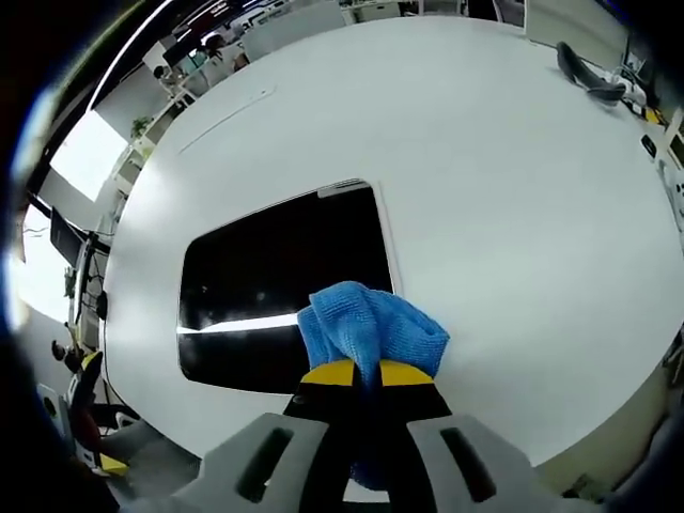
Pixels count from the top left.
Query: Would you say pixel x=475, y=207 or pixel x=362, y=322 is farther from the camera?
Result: pixel x=475, y=207
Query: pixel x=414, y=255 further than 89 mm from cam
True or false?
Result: true
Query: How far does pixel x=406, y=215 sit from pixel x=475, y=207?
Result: roughly 55 mm
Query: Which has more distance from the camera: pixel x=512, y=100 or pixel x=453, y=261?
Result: pixel x=512, y=100
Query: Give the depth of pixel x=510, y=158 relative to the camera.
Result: roughly 157 mm
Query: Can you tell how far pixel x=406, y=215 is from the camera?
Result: roughly 163 mm
